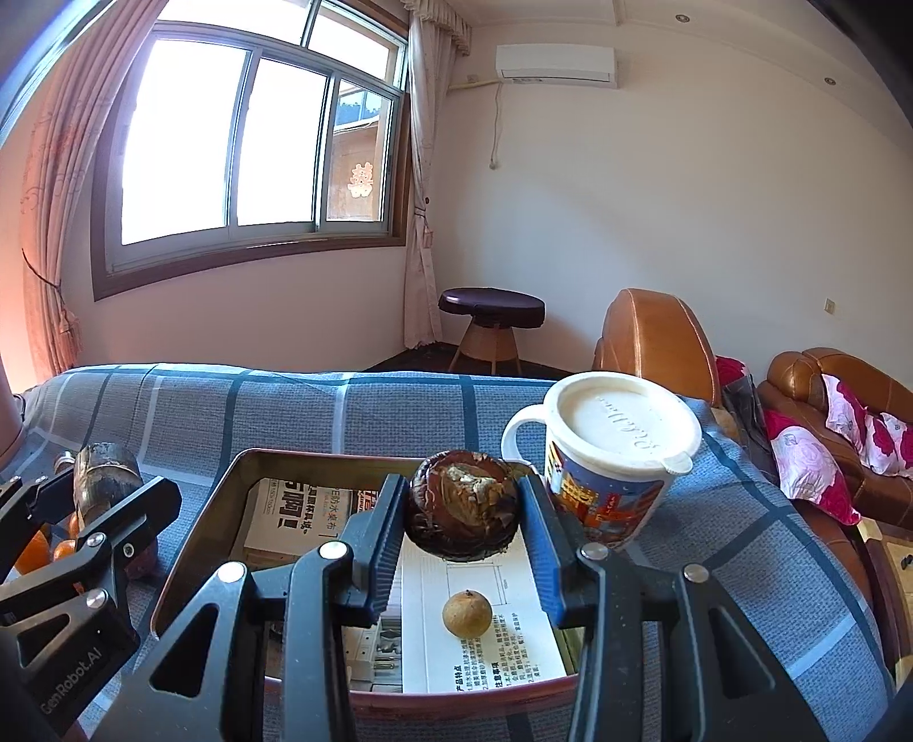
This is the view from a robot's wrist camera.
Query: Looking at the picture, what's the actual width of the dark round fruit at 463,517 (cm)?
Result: around 3.6 cm
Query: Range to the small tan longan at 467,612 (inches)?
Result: around 5.8 in
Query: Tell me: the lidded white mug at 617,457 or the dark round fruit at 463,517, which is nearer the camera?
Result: the dark round fruit
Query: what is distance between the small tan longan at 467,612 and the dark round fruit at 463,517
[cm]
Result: around 8.2 cm
